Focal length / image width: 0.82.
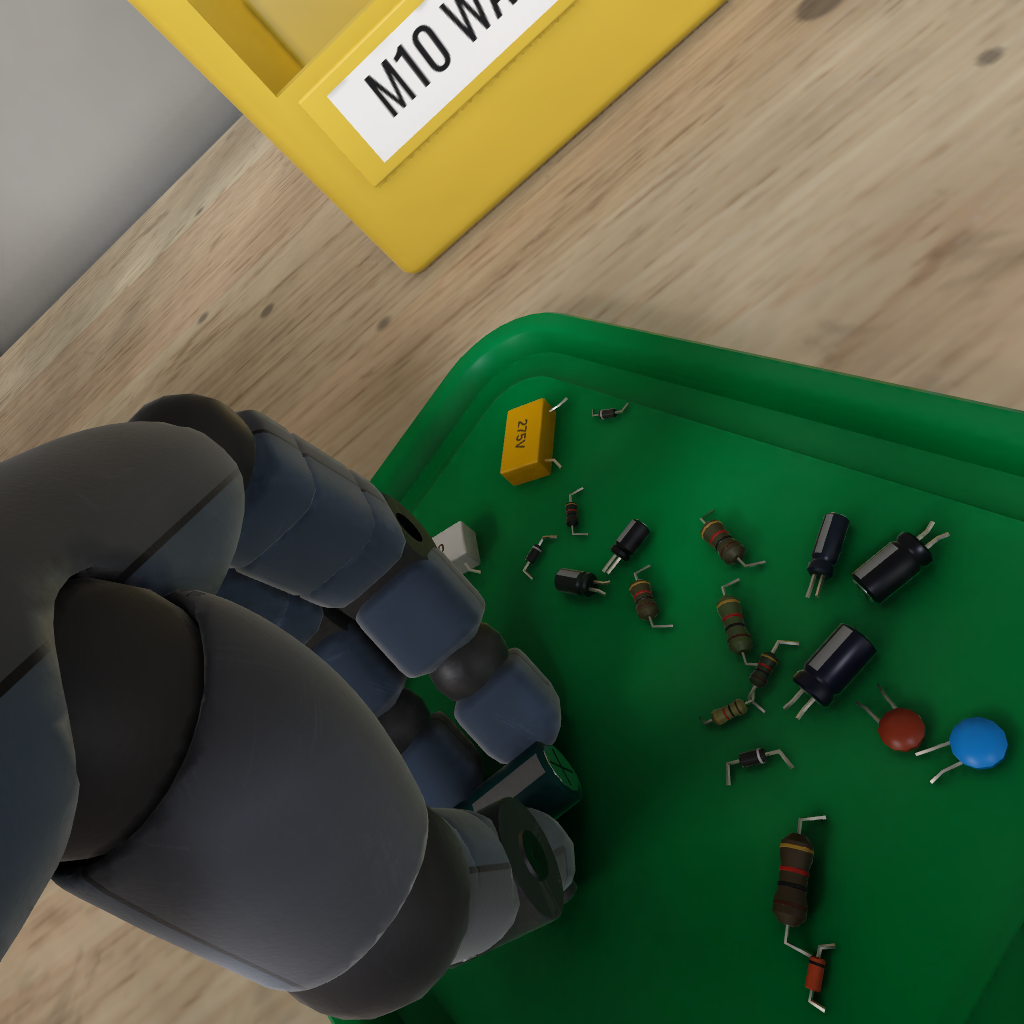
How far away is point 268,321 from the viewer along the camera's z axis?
33.6 cm

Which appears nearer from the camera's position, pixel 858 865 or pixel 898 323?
pixel 858 865

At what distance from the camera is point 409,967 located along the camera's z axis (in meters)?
0.086

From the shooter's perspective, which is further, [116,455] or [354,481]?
[354,481]

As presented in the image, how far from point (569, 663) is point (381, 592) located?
0.042 metres

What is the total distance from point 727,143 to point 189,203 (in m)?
0.366

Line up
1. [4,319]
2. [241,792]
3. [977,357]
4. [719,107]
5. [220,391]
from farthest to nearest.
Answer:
[4,319], [220,391], [719,107], [977,357], [241,792]

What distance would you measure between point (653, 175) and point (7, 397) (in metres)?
0.432

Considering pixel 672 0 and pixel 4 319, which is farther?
pixel 4 319

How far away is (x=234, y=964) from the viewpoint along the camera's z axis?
7.8 centimetres

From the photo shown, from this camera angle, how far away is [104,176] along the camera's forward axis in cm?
53.0

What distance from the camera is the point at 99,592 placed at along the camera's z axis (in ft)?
0.230

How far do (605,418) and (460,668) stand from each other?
7.3 centimetres

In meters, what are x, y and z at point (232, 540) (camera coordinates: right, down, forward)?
(-0.032, 0.003, 0.098)

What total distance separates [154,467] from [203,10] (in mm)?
264

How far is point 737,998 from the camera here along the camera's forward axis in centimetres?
11.8

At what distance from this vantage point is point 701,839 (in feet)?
0.435

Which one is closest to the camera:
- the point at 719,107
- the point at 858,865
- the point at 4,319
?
the point at 858,865

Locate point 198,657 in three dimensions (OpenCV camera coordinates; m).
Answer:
(-0.027, 0.012, 0.072)

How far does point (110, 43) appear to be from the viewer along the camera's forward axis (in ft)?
1.601

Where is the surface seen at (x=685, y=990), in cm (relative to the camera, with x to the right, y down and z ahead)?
(2.5, 6.9, 12.3)

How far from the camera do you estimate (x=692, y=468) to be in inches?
6.73

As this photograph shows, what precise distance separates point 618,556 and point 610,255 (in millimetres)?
97
